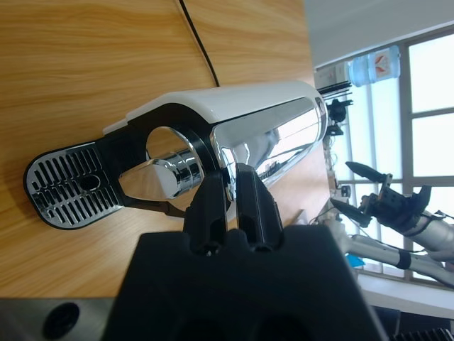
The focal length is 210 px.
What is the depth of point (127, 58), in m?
0.288
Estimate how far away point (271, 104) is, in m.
0.171
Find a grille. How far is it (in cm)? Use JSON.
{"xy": [68, 186], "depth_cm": 21.8}
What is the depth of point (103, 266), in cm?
26.5
